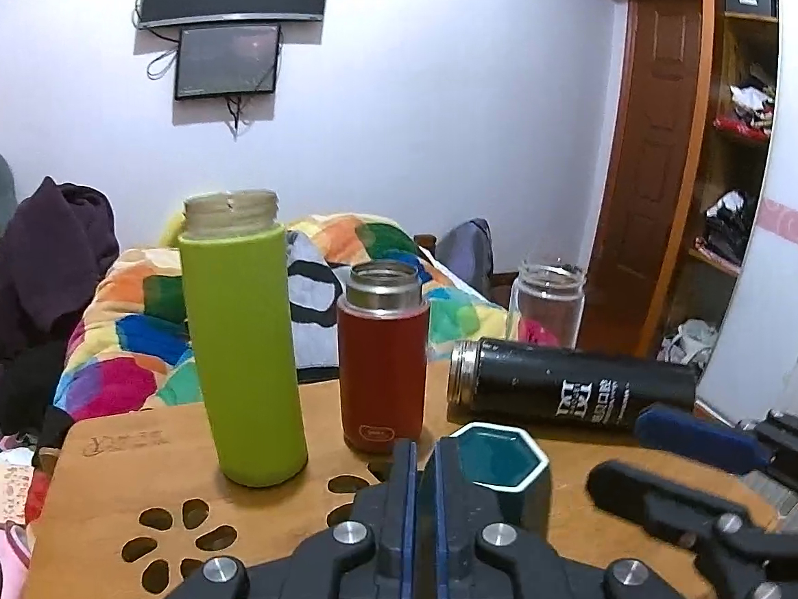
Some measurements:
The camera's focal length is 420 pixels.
Input: How wide is the red flask @ (382, 308), so I know how far to open the claw?
Output: About 5.7 cm.
Input: How long is the red flask @ (382, 308) from one end to the other?
Output: About 13.1 cm.
Input: What depth would a depth sensor at the camera report for the colourful quilt @ (127, 357)?
Output: About 51.0 cm.
Input: Find the depth of the tall lime green bottle @ (234, 240).
Output: About 18.7 cm.
